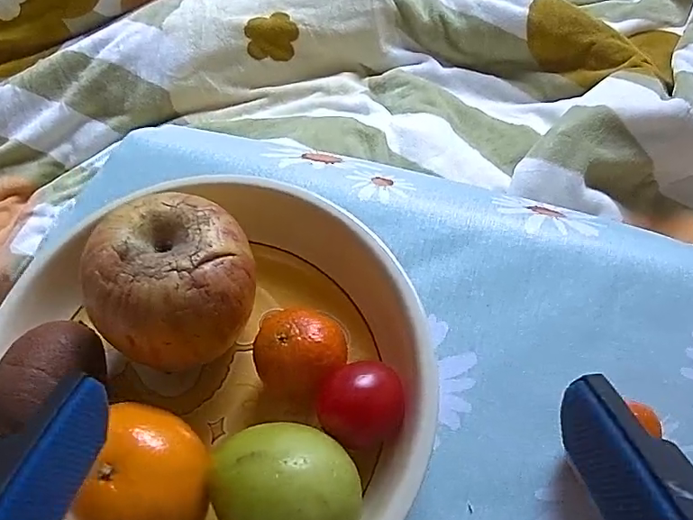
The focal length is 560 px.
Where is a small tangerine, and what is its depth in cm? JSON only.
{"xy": [298, 351], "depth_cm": 20.0}
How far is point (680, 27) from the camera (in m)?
0.59
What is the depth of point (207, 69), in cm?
62.8
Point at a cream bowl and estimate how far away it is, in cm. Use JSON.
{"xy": [401, 278], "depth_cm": 21.0}
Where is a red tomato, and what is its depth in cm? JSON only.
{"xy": [360, 405], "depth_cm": 18.5}
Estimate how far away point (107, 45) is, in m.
0.64
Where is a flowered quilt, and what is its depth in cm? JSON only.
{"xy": [418, 43], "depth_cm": 61.1}
